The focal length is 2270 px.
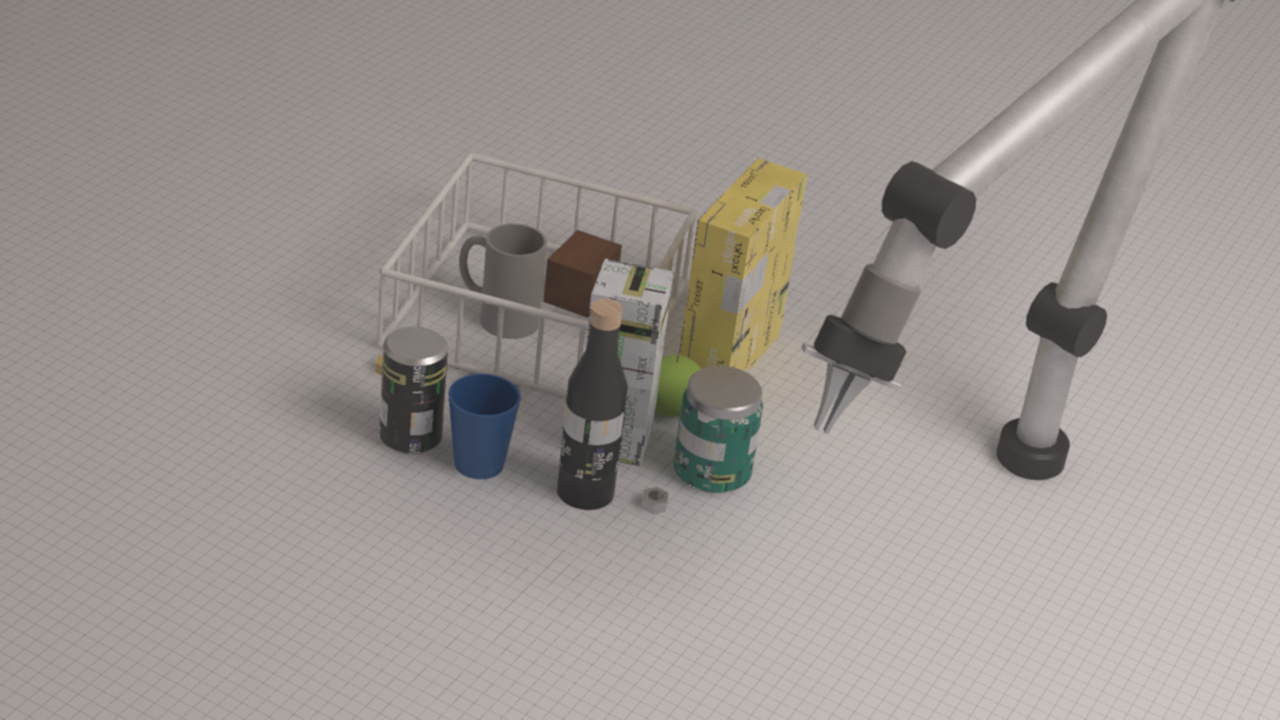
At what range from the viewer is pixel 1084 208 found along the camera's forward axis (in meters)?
2.915

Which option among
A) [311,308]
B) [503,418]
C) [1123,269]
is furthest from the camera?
[1123,269]

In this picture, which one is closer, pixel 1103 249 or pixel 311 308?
pixel 1103 249

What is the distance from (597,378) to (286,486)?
34.1 cm

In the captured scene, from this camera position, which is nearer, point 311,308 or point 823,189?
point 311,308

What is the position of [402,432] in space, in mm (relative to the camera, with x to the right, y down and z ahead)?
(-244, 75, 2341)

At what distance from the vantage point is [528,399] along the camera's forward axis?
246.1 centimetres

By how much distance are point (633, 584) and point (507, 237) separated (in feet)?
1.622

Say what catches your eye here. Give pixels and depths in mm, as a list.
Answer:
- can (413, 390): 2309 mm
- mug (509, 276): 2500 mm

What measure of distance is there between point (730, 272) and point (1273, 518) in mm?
637

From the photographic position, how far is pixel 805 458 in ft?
7.961

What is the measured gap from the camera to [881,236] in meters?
2.808

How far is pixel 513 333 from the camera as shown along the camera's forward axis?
2544 mm

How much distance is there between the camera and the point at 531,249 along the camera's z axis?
8.361 ft

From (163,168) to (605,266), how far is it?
0.719 metres

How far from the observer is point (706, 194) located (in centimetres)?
284.6

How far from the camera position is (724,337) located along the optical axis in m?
2.449

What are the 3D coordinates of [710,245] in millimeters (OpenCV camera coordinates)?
(74, -121, 2397)
